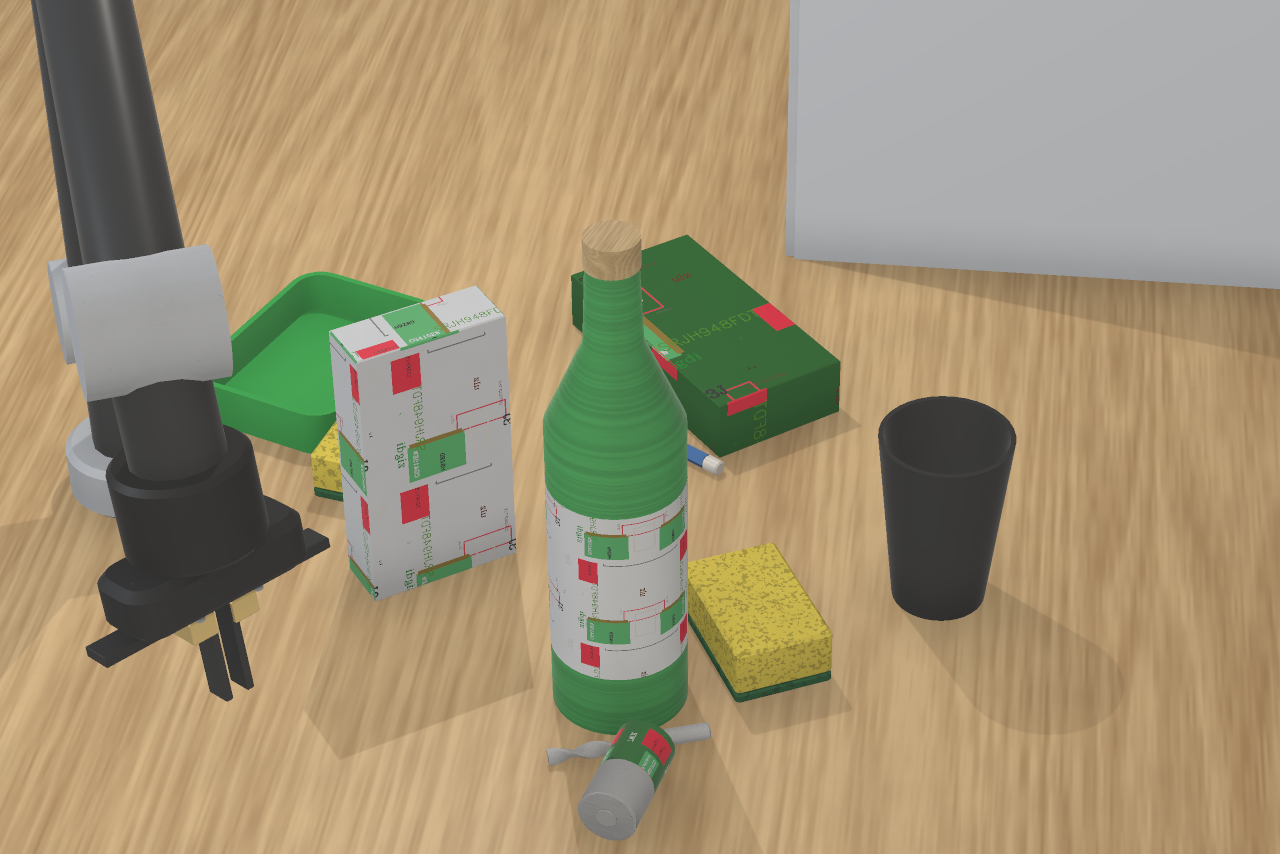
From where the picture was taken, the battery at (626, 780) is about 1.6 m away.
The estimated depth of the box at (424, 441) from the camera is 1.7 m.
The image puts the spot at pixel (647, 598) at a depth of 1.6 m.
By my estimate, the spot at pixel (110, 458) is 1.8 m from the camera.
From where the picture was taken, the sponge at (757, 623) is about 1.7 m away.
